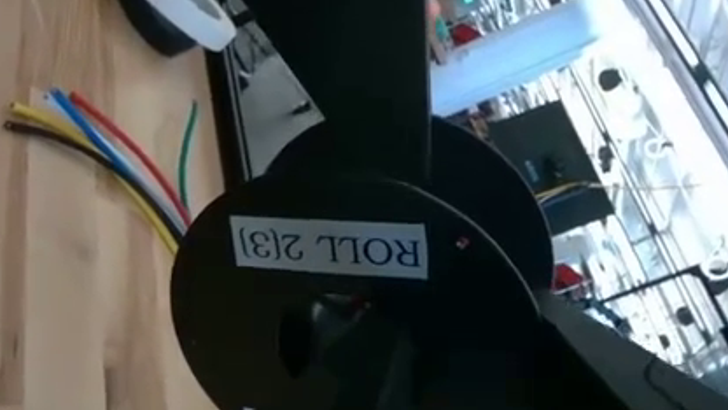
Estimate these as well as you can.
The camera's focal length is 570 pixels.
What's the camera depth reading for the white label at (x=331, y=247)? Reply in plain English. It's roughly 9.5 centimeters from the lens.
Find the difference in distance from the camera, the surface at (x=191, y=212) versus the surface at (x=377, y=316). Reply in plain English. That's about 32.6 centimeters.
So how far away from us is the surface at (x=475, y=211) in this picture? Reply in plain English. Roughly 10.8 centimeters.
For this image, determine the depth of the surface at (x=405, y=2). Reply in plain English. Roughly 9.3 centimeters.
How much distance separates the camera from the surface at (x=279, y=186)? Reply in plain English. Looks like 9.5 centimeters.
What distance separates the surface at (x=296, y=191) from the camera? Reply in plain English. Estimated at 9.5 centimeters.
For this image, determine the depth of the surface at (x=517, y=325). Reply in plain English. The camera is 8.8 centimeters from the surface at (x=517, y=325).
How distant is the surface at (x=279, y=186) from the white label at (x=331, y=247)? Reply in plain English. They're about 1.3 centimeters apart.
